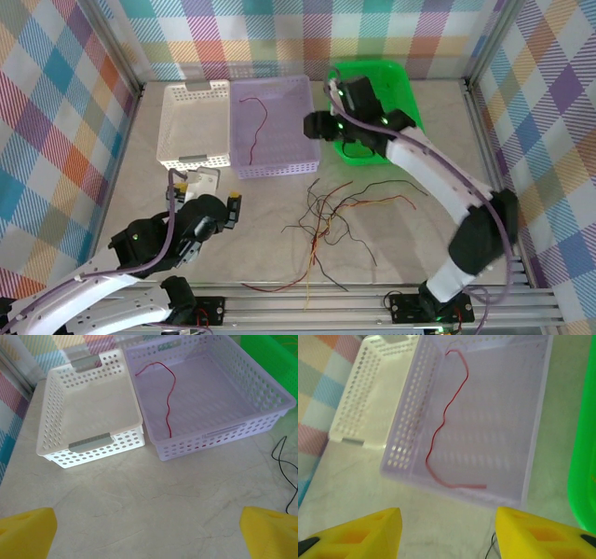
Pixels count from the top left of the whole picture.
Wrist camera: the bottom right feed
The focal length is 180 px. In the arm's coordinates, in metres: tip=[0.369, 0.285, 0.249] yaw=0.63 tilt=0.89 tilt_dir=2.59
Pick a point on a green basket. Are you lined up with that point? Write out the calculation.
Green basket: pixel (579, 452)
Spot straight below the gripper: (511, 513)
Offset right in the picture: about 0.091 m
Offset up in the picture: about 0.061 m
Picture right, in the arm's axes = (cos(yaw), sin(yaw)) = (cos(0.63), sin(0.63)) = (0.808, 0.589)
Picture up, in the arm's axes = (-sin(yaw), cos(yaw)) = (-0.589, 0.808)
Move = offset right * picture right + offset up * picture up = 0.091 * (0.808, 0.589) + 0.061 * (-0.589, 0.808) = (0.038, 0.103) m
Target = tip + move = (0.369, 0.285) + (0.038, 0.103) = (0.407, 0.388) m
Length of the move = sqrt(0.038^2 + 0.103^2) = 0.110 m
Lined up (within 0.02 m)? 0.110 >= 0.02, so no
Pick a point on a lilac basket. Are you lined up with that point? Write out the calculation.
Lilac basket: pixel (498, 414)
Spot straight below the gripper: (511, 513)
Offset right in the picture: about 0.000 m
Offset up in the picture: about 0.178 m
Picture right, in the arm's axes = (cos(yaw), sin(yaw)) = (cos(0.63), sin(0.63)) = (0.808, 0.589)
Picture up, in the arm's axes = (-sin(yaw), cos(yaw)) = (-0.589, 0.808)
Move = offset right * picture right + offset up * picture up = 0.000 * (0.808, 0.589) + 0.178 * (-0.589, 0.808) = (-0.105, 0.144) m
Target = tip + move = (0.369, 0.285) + (-0.105, 0.144) = (0.264, 0.429) m
Length of the move = sqrt((-0.105)^2 + 0.144^2) = 0.178 m
Lined up (within 0.02 m)? 0.178 >= 0.02, so no
